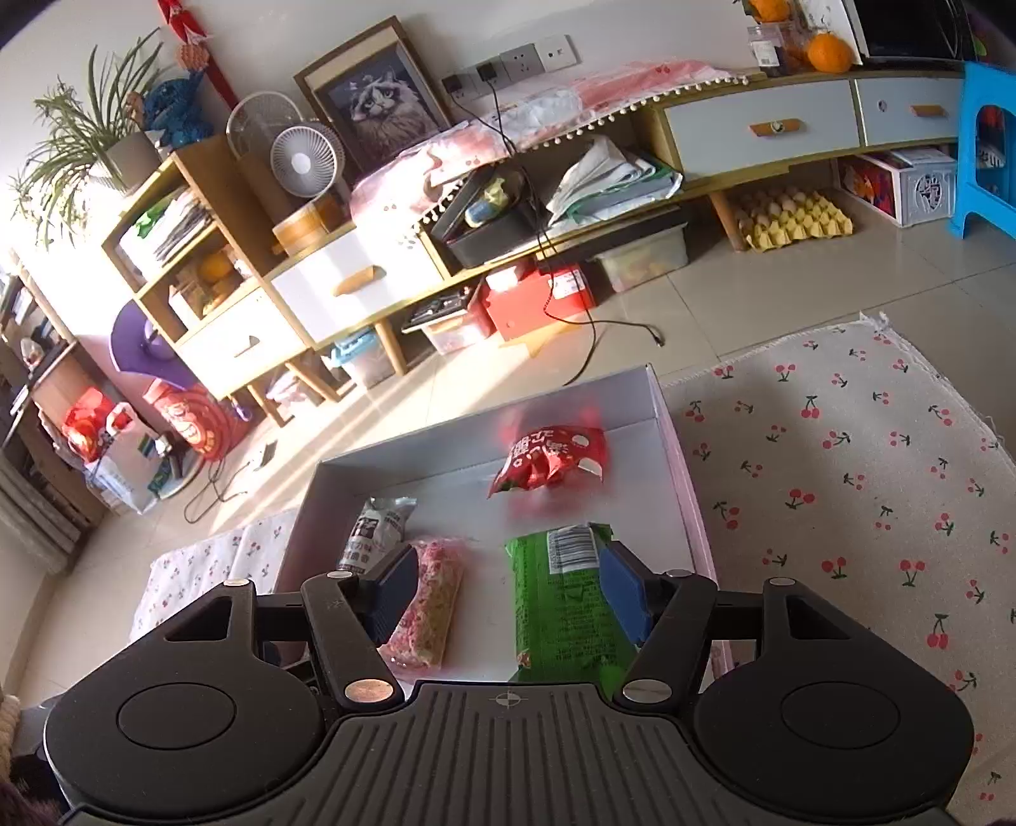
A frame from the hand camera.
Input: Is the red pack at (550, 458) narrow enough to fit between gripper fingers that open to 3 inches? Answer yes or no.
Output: Yes.
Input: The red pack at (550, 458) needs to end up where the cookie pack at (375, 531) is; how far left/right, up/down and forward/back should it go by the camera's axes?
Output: Left: 4.2 inches; down: 1.8 inches; forward: 0.6 inches.
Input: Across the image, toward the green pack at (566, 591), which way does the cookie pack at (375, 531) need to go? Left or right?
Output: Right.
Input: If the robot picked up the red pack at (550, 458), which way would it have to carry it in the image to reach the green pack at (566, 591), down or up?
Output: Down.
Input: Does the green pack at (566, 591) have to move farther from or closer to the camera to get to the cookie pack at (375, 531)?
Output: Farther.
